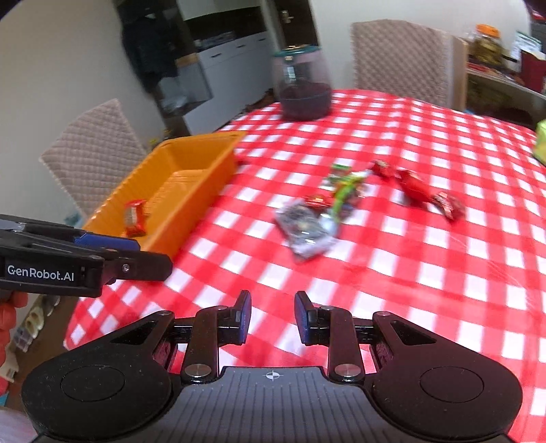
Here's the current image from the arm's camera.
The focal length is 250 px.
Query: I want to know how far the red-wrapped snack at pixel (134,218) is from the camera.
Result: About 0.384 metres.
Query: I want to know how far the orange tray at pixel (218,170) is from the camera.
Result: About 0.377 metres.
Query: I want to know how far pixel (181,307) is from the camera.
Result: About 0.280 metres.
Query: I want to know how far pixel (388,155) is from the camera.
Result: About 0.374 metres.
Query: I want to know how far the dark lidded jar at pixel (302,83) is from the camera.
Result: About 0.456 metres.
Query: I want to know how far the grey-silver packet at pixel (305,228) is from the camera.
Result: About 0.287 metres.
